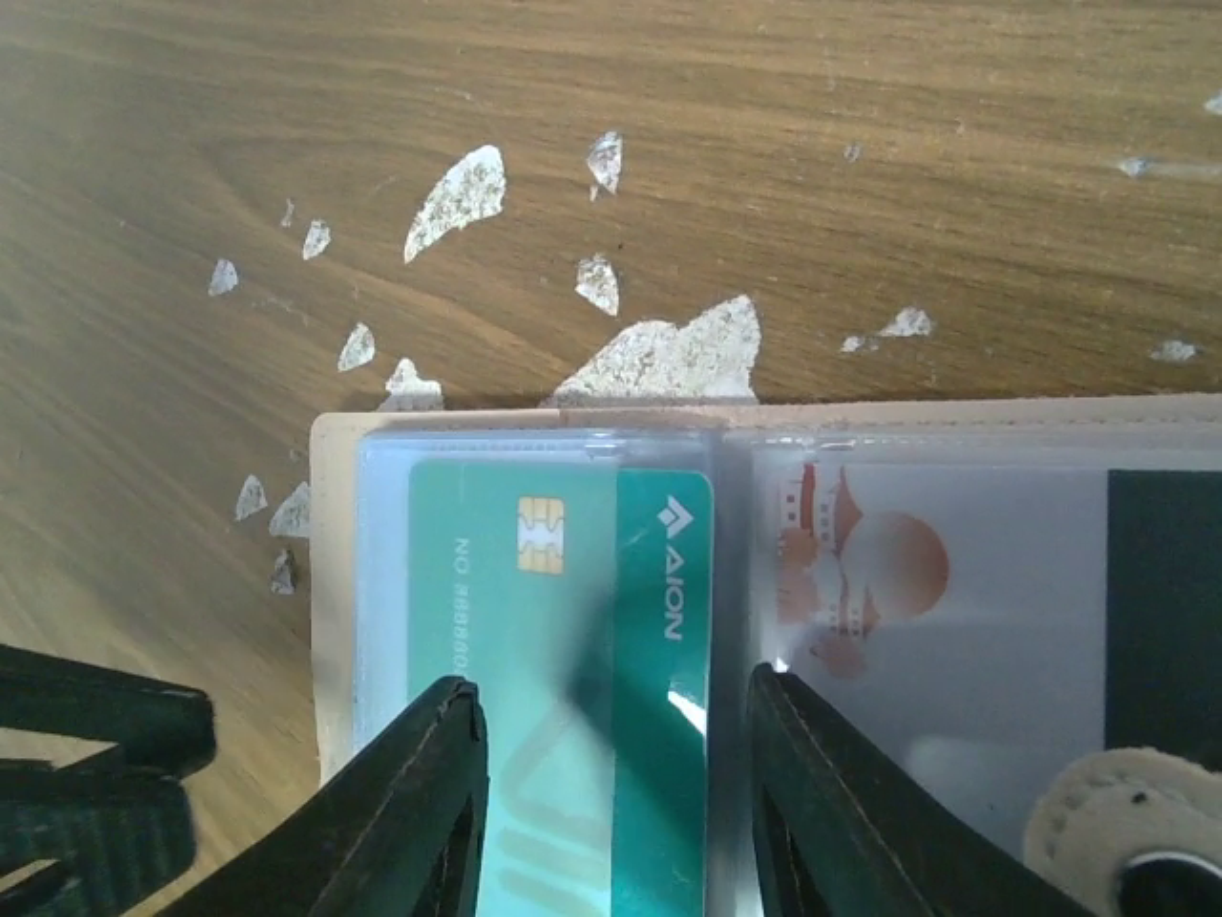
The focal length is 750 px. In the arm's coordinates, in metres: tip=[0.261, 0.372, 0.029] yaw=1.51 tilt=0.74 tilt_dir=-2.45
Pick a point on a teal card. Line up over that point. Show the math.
Teal card: pixel (562, 581)
Spot straight below the gripper: (637, 709)
Gap right in the image ≈ -0.011 m
Gap up in the image ≈ 0.016 m
Image right, in the arm's axes = (cos(yaw), sin(yaw)) = (cos(1.51), sin(1.51)) = (0.061, 0.998)
Image up, in the arm's axes = (-sin(yaw), cos(yaw)) = (-0.998, 0.061)
Move = gap right × image right + gap up × image up = -0.011 × (0.061, 0.998) + 0.016 × (-0.998, 0.061) = (-0.017, -0.010) m
Target = tip + move = (0.261, 0.372) + (-0.017, -0.010) = (0.244, 0.362) m
Distance to move = √((-0.017)² + (-0.010)²) = 0.01972 m
Lined up before the move (within 0.02 m)? 0.01972 < 0.02, so yes
